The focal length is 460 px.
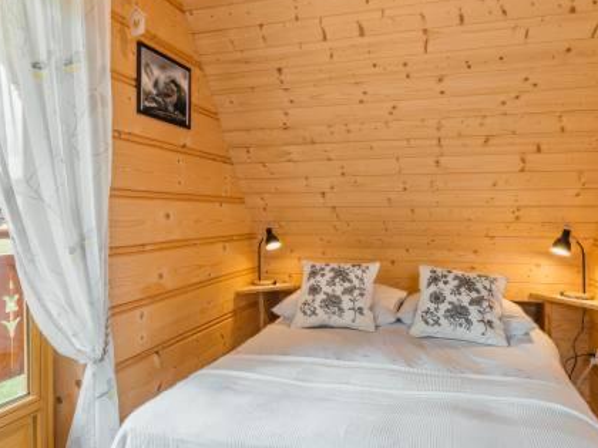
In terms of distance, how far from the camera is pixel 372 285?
2.84 meters

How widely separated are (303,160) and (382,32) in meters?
0.93

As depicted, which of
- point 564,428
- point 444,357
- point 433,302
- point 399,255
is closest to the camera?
point 564,428

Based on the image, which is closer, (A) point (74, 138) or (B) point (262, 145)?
(A) point (74, 138)

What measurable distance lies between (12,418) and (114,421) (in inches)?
14.9

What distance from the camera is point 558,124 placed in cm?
252

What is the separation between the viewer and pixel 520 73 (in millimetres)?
2384

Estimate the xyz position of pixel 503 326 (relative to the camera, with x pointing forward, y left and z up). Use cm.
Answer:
(248, -108, -54)

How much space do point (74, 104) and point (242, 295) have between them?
190 cm

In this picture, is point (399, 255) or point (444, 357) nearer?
point (444, 357)

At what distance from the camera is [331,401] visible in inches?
63.4

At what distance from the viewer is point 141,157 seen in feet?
7.02

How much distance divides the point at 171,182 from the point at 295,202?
107 centimetres

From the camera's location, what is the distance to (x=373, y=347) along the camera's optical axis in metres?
2.28

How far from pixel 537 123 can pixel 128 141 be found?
2099 mm

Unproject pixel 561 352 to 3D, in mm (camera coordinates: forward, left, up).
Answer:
(3001, -1672, -818)

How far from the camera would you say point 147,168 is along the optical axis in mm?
2180

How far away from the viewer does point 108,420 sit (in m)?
1.71

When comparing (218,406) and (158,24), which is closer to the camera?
(218,406)

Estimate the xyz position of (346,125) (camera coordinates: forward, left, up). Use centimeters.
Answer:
(278, -28, 58)

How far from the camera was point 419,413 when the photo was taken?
1516 mm

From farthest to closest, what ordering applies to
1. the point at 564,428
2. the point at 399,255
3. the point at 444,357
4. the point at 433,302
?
the point at 399,255 > the point at 433,302 > the point at 444,357 > the point at 564,428

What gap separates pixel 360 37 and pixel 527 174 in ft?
4.14
